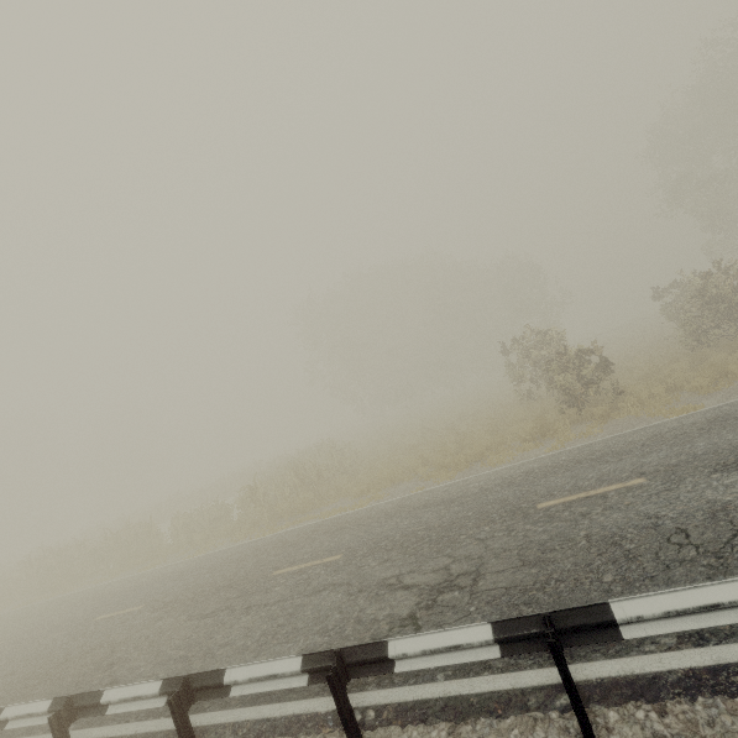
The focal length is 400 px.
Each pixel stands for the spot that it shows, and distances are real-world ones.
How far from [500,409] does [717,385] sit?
9814 mm

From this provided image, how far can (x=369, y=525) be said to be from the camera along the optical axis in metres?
9.67

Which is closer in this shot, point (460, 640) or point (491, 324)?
point (460, 640)

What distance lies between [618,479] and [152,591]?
12139 millimetres

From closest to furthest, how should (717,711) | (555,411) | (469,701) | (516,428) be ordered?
(717,711)
(469,701)
(555,411)
(516,428)

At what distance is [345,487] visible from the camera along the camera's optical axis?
1554 centimetres

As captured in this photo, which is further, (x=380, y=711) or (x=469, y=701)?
(x=380, y=711)

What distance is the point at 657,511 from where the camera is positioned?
537 centimetres

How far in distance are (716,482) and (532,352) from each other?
12.3 metres

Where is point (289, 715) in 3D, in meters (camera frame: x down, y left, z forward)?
(3.87, 0.87, 4.48)

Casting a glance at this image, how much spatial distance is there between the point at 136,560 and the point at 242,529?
5746 millimetres

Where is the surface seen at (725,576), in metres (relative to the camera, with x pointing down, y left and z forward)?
(2.07, -3.56, 3.86)

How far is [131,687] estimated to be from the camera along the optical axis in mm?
4948

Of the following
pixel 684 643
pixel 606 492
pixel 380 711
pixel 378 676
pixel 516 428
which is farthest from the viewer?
pixel 516 428

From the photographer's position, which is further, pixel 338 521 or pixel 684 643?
pixel 338 521

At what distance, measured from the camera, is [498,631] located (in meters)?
3.43

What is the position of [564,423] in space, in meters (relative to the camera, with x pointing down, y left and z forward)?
(1.82, -6.55, 13.03)

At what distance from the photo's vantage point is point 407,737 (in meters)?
3.73

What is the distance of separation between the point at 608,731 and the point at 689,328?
56.5 ft
